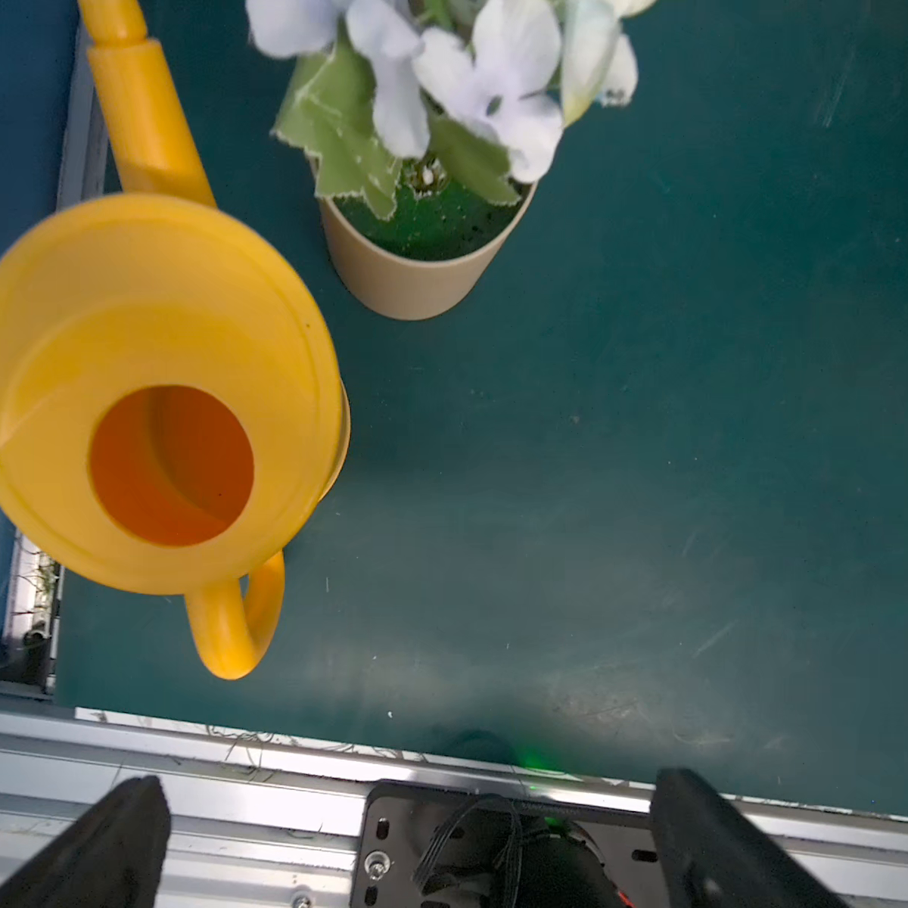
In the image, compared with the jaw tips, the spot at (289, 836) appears lower.
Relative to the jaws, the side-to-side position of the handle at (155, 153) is 64 mm left.
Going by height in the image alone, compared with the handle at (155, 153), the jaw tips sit lower.
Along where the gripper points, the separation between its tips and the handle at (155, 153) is 84 mm.
